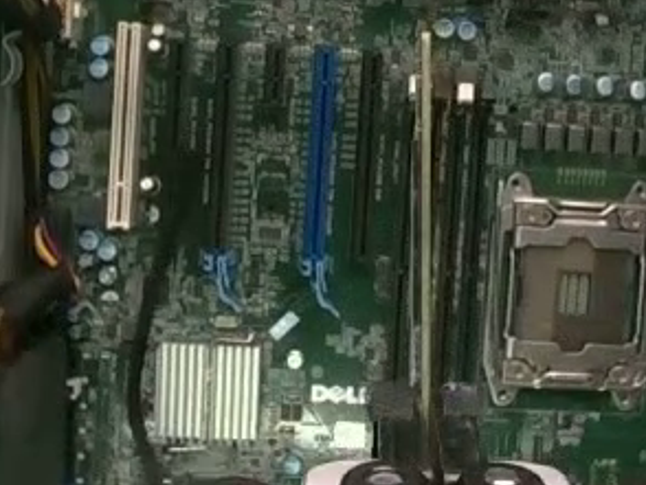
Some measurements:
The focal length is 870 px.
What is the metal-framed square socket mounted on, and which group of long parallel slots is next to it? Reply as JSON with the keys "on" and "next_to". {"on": "green circuit board", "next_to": "memory slots"}
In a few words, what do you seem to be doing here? Working on the computer's memory modules
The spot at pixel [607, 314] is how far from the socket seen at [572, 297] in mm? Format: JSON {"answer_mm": 18}
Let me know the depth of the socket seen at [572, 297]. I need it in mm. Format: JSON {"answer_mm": 381}
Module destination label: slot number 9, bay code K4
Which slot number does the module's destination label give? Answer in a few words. Slot number 9
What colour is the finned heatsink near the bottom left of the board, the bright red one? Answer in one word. Silver
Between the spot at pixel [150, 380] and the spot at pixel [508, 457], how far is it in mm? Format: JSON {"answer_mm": 162}
